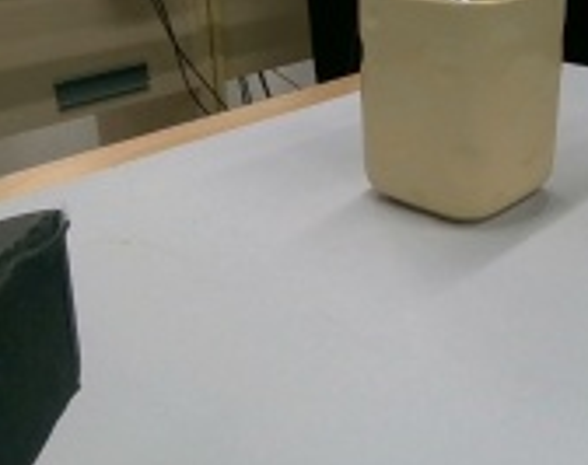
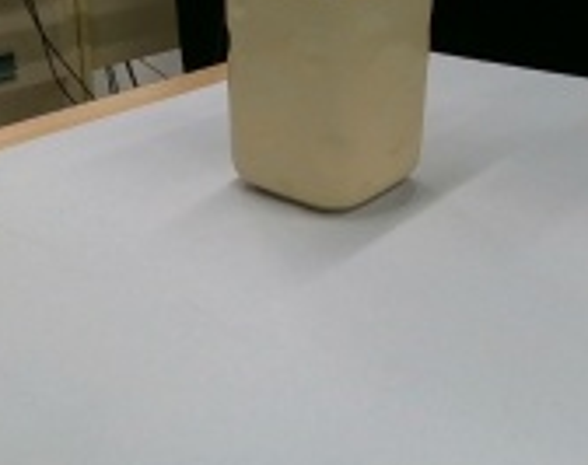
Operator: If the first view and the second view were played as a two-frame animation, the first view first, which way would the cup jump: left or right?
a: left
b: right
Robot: a
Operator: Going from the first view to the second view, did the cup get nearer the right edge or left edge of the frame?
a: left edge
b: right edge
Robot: a
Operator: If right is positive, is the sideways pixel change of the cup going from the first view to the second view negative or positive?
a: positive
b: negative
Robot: b
